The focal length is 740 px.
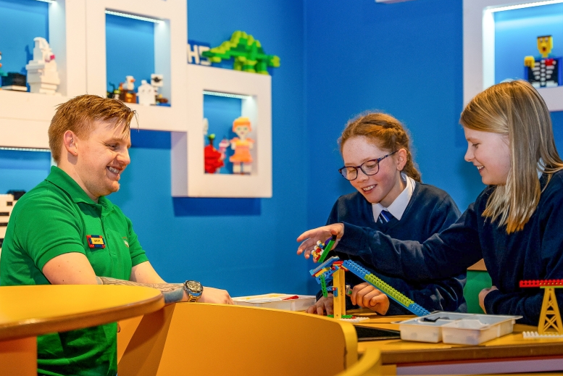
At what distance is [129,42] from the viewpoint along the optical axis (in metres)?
3.58

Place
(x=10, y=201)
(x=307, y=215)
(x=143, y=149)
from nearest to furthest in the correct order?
(x=10, y=201) < (x=143, y=149) < (x=307, y=215)

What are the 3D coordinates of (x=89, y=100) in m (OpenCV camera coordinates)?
(-0.60, -0.27, 2.34)

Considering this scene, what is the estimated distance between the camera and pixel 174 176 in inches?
148

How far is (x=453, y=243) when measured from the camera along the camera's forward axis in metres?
2.20

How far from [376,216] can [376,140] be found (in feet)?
0.92

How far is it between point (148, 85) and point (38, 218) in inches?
62.9

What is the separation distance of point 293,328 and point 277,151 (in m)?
3.10

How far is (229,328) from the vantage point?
1.44m

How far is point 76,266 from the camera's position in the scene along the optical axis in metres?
1.92

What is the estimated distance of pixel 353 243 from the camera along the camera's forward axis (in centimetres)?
221

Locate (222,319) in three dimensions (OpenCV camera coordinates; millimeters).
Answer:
(-117, 262, 1468)

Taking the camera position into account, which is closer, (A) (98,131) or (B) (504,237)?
(B) (504,237)

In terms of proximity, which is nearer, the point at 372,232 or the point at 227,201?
the point at 372,232

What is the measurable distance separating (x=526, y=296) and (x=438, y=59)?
7.38ft

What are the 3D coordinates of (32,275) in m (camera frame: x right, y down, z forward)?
(-0.68, 0.24, 2.04)

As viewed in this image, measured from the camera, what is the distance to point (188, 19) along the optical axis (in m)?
3.87

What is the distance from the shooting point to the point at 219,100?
401 cm

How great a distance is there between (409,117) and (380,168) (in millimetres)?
1433

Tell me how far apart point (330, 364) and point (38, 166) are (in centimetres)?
236

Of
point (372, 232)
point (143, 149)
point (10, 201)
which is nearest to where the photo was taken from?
point (372, 232)

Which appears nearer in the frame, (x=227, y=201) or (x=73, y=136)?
(x=73, y=136)

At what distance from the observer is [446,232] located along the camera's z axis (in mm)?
2222
